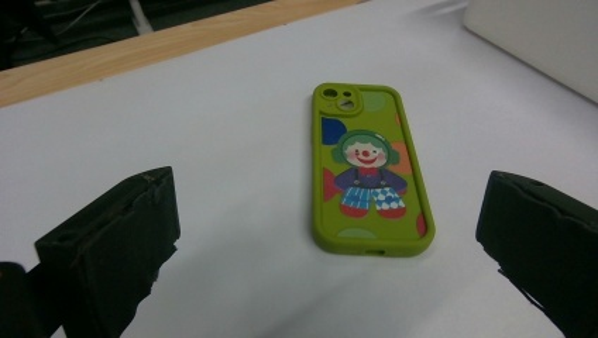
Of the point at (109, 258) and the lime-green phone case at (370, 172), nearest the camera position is the point at (109, 258).
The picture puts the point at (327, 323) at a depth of 164 millimeters.
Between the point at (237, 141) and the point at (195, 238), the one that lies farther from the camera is the point at (237, 141).
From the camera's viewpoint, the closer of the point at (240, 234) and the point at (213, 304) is the point at (213, 304).
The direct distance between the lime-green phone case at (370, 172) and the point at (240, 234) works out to 97 millimeters.
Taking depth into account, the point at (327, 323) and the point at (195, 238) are 93 millimeters apart.
